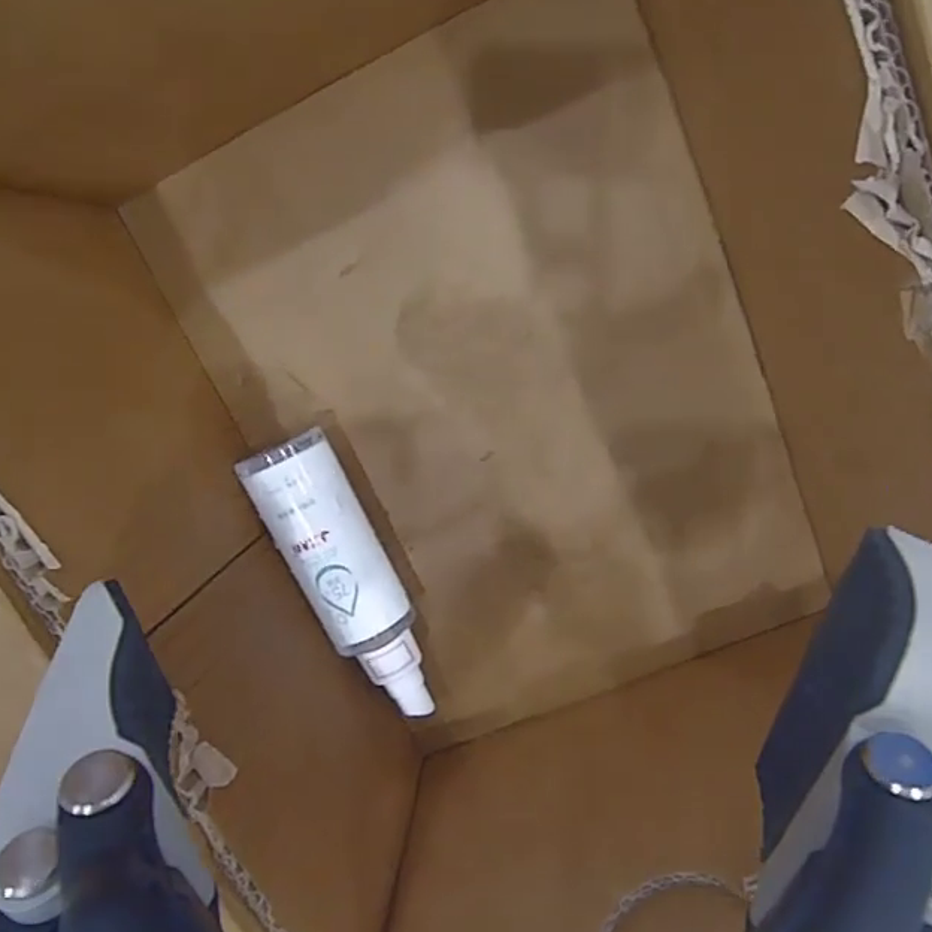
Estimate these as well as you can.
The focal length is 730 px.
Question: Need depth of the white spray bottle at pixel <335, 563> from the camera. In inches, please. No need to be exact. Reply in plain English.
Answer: It's roughly 12 inches from the lens.

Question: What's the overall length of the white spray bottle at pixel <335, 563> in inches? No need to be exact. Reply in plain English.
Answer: close to 6 inches

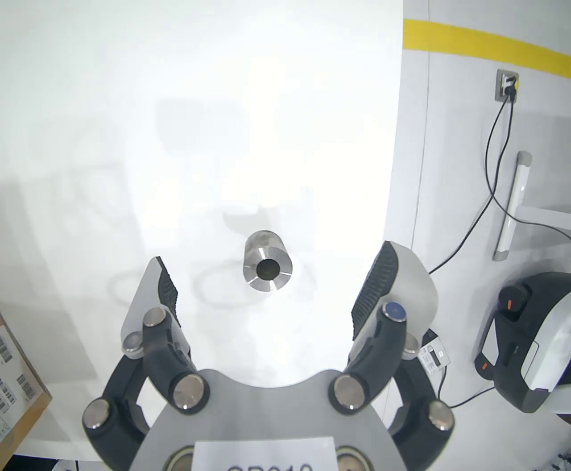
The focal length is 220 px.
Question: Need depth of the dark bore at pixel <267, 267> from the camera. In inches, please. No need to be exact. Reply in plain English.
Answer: It's roughly 6 inches from the lens.

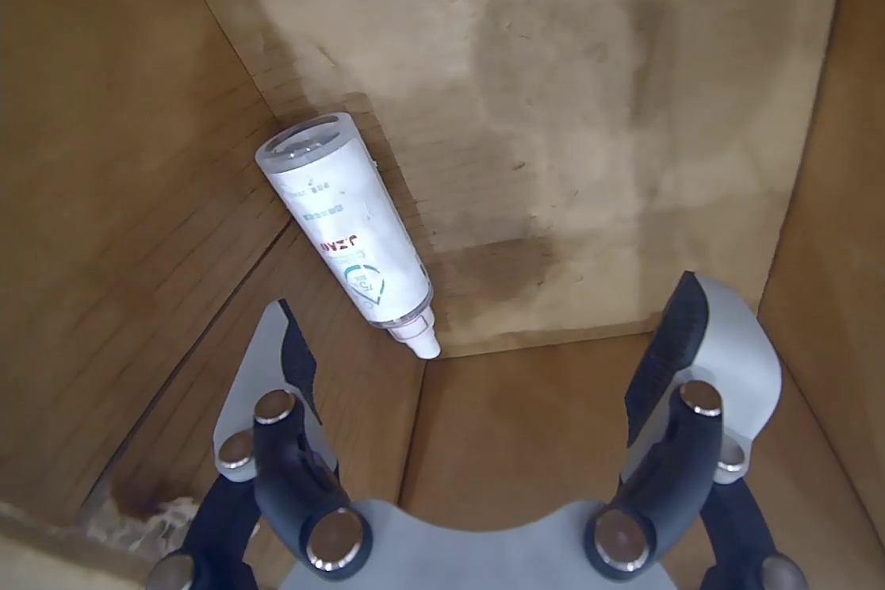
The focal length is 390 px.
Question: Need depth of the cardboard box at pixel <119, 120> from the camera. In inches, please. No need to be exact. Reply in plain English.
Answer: It's roughly 4 inches from the lens.

